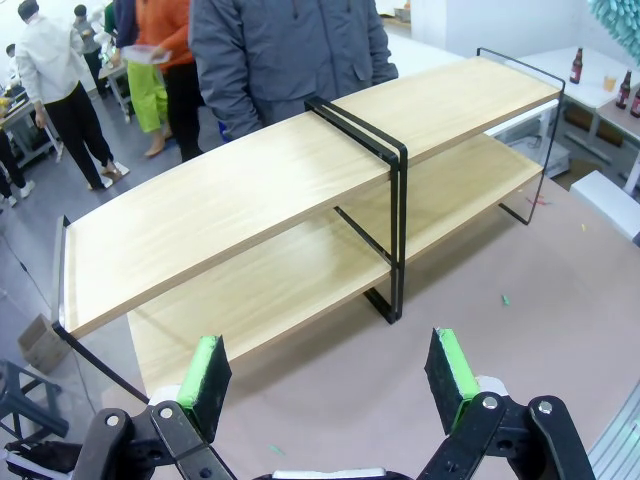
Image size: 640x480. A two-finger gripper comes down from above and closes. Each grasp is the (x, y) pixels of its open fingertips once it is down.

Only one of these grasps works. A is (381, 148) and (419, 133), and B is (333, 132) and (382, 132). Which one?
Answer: B

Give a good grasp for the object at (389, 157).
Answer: [[330, 139], [374, 120]]

